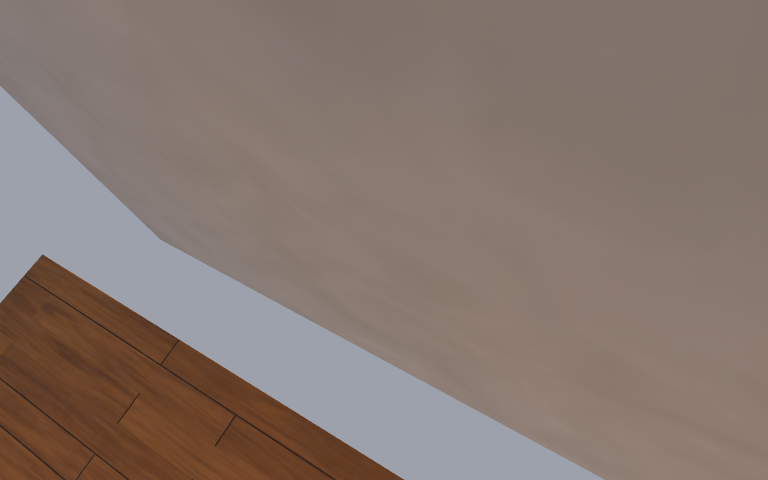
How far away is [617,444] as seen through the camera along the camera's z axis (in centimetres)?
154.8

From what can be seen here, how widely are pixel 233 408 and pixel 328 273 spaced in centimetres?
93.6

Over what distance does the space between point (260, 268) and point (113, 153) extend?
0.585 meters

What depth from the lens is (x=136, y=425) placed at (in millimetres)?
2369

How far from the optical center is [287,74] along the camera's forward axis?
879 mm

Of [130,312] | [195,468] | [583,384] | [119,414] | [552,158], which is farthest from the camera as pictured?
[130,312]

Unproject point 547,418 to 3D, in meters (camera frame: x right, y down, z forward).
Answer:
(0.449, 0.490, 1.709)

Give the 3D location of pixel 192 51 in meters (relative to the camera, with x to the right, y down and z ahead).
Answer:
(-0.303, -0.298, 0.983)

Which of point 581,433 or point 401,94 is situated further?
point 581,433

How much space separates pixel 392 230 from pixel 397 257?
123 mm

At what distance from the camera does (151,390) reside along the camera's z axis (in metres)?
2.428

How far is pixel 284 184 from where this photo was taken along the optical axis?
50.10 inches

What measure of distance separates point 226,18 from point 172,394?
1899 mm

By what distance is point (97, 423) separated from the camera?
7.890 ft

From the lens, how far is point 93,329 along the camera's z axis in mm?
2619

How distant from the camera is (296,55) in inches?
32.37

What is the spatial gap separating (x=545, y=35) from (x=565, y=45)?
2.0cm

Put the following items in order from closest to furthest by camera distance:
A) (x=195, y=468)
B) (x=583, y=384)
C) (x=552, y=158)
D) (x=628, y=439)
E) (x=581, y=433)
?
(x=552, y=158), (x=583, y=384), (x=628, y=439), (x=581, y=433), (x=195, y=468)

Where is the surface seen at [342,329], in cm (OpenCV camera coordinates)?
(-14.9, 32.1, 223.4)

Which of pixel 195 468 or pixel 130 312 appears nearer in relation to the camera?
pixel 195 468

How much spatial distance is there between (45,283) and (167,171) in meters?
1.481

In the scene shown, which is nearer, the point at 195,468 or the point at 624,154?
the point at 624,154

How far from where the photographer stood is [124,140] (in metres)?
1.671
